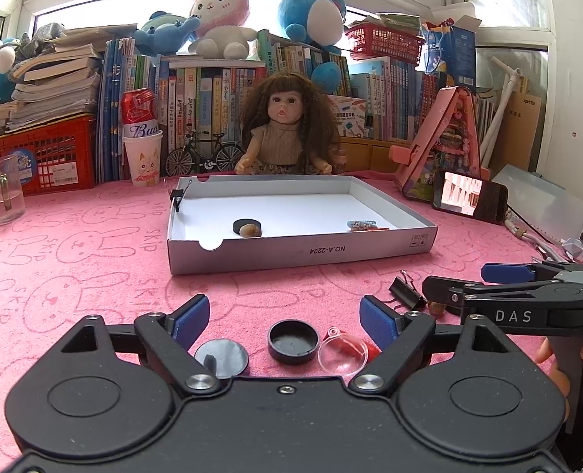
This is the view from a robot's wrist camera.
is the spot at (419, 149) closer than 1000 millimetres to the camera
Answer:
yes
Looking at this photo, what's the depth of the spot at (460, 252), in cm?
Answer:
34.4 centimetres
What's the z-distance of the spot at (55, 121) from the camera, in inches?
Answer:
14.9 inches
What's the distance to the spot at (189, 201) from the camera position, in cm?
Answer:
41.3 centimetres
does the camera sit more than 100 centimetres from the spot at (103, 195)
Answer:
no
